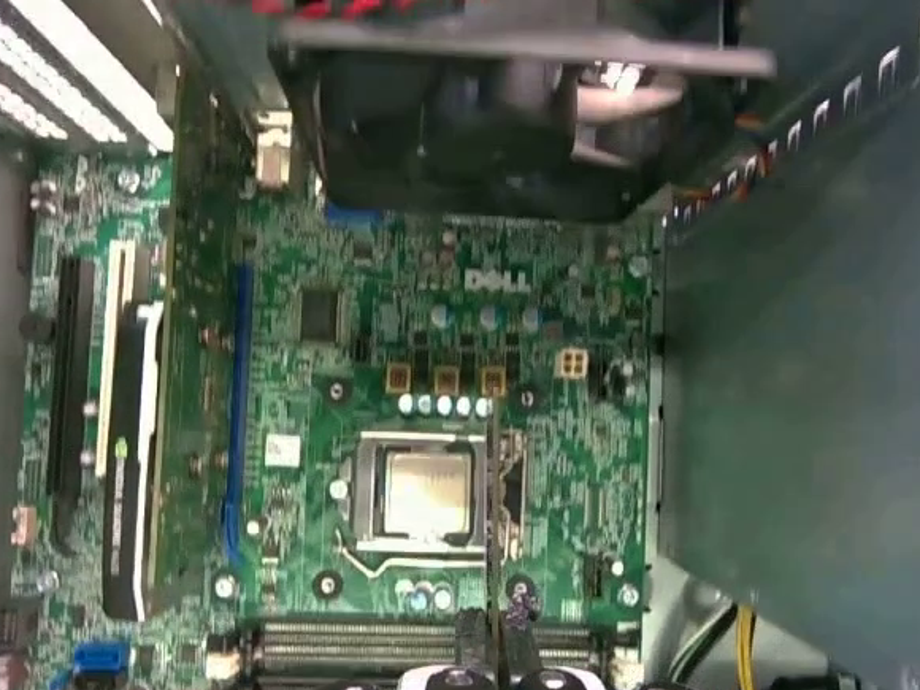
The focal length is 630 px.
> In this image, is the processor socket seen at x=421, y=483 narrower than 10 cm? Return a boolean.
true
